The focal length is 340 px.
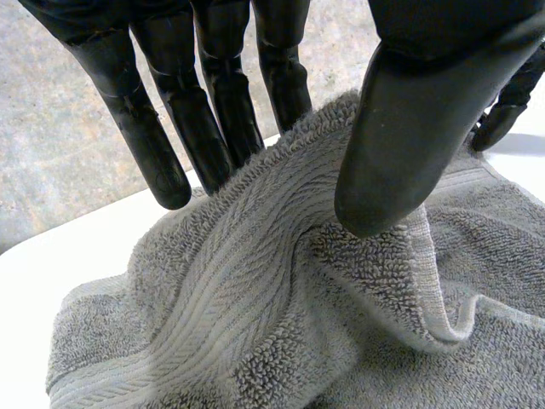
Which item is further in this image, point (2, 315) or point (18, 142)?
point (18, 142)

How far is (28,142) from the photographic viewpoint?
60.3cm

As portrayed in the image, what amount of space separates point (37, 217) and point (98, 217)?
12.9 cm

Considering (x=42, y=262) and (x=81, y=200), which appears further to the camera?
(x=81, y=200)

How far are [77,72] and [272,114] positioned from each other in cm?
38.4

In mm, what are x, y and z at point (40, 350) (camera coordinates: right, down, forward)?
(-228, 140, 324)

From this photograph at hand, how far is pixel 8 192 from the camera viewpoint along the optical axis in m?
0.618

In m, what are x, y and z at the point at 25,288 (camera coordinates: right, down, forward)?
(-0.344, 0.113, 0.459)

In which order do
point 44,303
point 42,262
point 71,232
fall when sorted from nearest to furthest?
point 44,303 < point 42,262 < point 71,232

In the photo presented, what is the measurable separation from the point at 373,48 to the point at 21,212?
0.833 meters

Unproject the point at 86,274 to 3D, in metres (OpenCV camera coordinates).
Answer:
(-0.247, 0.089, 0.439)

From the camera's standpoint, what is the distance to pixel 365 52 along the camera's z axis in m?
0.785

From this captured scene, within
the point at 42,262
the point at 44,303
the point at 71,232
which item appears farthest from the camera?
the point at 71,232

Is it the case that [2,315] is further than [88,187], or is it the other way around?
[88,187]

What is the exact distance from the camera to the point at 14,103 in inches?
22.73

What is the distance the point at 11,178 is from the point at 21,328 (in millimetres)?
367

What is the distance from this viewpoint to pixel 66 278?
0.448 metres

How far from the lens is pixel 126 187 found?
69.0 centimetres

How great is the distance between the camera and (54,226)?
665 mm

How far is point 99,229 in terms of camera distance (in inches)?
22.69

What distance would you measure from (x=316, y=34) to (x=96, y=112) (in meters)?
0.483

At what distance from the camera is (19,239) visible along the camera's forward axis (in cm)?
64.9

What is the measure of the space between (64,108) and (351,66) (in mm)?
612
